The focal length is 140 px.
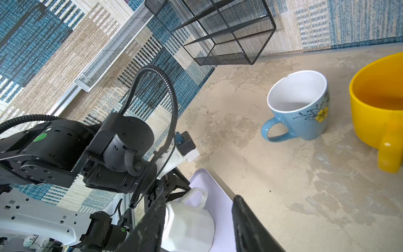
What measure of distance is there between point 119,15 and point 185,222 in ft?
2.340

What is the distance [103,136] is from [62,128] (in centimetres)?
8.4

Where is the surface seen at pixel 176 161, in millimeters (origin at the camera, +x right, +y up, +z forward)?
(-44, -65, 271)

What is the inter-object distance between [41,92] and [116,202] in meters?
0.523

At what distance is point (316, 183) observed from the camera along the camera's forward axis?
9.27 inches

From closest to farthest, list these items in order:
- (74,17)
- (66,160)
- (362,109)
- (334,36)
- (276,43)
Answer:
(362,109) → (66,160) → (334,36) → (276,43) → (74,17)

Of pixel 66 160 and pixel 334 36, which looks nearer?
pixel 66 160

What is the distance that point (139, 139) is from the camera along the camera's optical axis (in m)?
0.209

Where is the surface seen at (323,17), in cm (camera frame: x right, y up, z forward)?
(29.2, 23.5, 33.3)

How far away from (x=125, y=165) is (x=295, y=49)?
540mm

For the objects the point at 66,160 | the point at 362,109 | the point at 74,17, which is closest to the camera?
the point at 362,109

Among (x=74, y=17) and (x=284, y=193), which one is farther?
(x=74, y=17)

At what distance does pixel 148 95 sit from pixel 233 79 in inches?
16.12

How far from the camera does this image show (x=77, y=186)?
0.665 meters

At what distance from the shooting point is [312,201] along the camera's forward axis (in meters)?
0.225

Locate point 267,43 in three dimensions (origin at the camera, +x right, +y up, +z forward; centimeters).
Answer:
(24.1, 26.3, 49.6)

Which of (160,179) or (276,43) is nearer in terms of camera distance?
(160,179)

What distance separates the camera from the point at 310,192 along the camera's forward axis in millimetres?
234

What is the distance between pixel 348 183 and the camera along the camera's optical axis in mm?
210

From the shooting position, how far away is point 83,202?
0.699m

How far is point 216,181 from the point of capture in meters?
0.368

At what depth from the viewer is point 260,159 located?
320 millimetres

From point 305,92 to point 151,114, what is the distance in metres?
0.646
